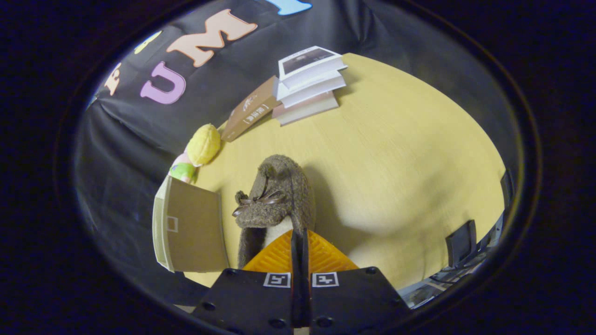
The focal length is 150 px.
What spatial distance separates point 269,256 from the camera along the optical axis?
9.6 cm

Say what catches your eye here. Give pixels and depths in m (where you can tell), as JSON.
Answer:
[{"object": "brown fuzzy shoe", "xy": [279, 195]}, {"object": "yellow table", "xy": [400, 153], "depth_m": 0.217}, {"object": "yellow plush toy", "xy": [202, 145], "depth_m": 0.463}, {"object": "brown book", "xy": [249, 114], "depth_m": 0.398}, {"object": "beige storage box", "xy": [191, 228], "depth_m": 0.261}]

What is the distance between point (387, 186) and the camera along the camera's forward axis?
0.696 ft

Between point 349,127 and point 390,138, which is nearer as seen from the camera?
point 390,138

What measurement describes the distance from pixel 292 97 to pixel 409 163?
0.296 metres

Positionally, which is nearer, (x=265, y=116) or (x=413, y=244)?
(x=413, y=244)

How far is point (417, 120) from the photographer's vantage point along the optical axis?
0.213 m

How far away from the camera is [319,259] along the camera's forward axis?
0.093 meters

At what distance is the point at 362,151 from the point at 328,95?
0.166 m

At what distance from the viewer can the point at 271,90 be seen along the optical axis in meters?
0.364

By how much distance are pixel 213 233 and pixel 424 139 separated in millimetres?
514

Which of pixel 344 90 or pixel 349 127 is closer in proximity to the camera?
pixel 349 127

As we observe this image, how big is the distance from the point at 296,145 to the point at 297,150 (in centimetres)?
1.4

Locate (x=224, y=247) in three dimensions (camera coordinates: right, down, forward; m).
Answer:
(-0.199, 0.219, 0.312)

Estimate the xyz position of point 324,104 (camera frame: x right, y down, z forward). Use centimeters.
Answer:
(5.1, -17.8, 31.1)

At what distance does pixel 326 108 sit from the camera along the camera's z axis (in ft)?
1.051

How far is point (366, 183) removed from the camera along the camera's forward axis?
231 millimetres

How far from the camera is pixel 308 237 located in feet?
0.413
